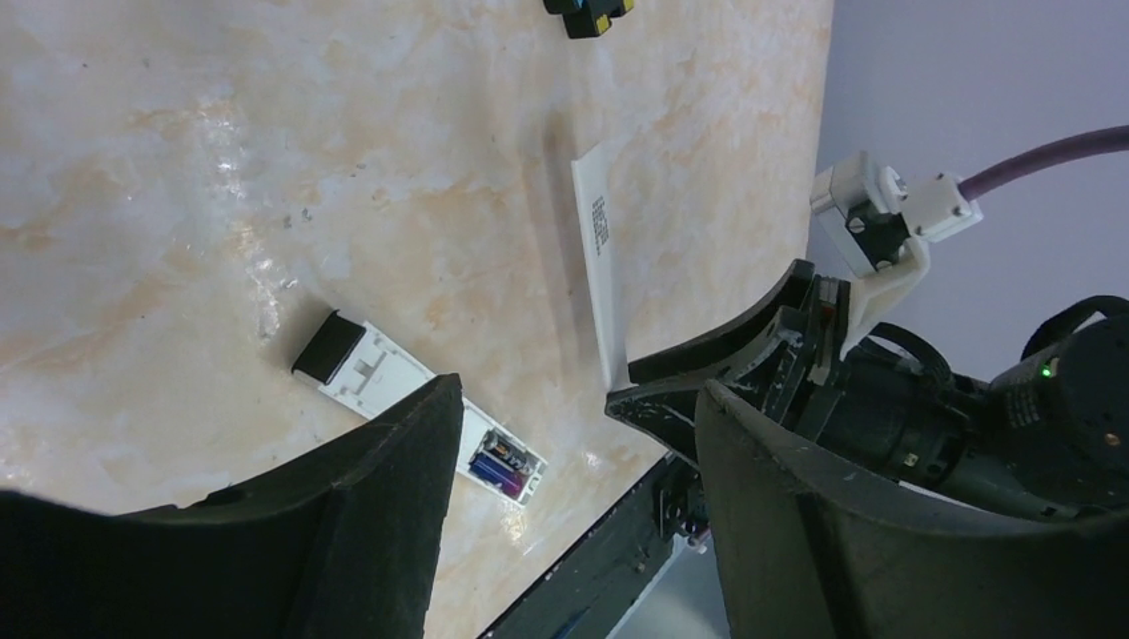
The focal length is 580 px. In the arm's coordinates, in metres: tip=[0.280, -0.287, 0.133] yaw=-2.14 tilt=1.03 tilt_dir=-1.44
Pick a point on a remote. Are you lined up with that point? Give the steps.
Remote: pixel (381, 369)
Where the gripper would land if lowered vertically: (361, 325)
Gap right in the image ≈ 0.005 m
Gap up in the image ≈ -0.017 m
Image right, in the arm's axes = (cos(yaw), sin(yaw)) = (cos(-2.14), sin(-2.14)) = (-0.539, -0.842)
Image up, in the arm's axes = (-sin(yaw), cos(yaw)) = (0.842, -0.539)
Move = gap right × image right + gap up × image up = 0.005 × (-0.539, -0.842) + (-0.017) × (0.842, -0.539) = (-0.017, 0.005) m
Goal = tip + move = (0.280, -0.287) + (-0.017, 0.005) = (0.263, -0.282) m
Distance to move = √((-0.017)² + 0.005²) = 0.018 m
Lined up (within 0.02 m)? 0.018 < 0.02, so yes
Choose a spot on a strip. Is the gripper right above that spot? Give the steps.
Strip: pixel (599, 253)
Where the gripper would land if lowered vertically: (361, 325)
Gap right in the image ≈ 0.133 m
Gap up in the image ≈ 0.010 m
Image right, in the arm's axes = (cos(yaw), sin(yaw)) = (cos(-2.14), sin(-2.14)) = (-0.539, -0.842)
Image up, in the arm's axes = (-sin(yaw), cos(yaw)) = (0.842, -0.539)
Move = gap right × image right + gap up × image up = 0.133 × (-0.539, -0.842) + 0.010 × (0.842, -0.539) = (-0.063, -0.117) m
Goal = tip + move = (0.280, -0.287) + (-0.063, -0.117) = (0.217, -0.404) m
Distance to move = √((-0.063)² + (-0.117)²) = 0.133 m
Lined up (within 0.02 m)? 0.133 ≥ 0.02, so no
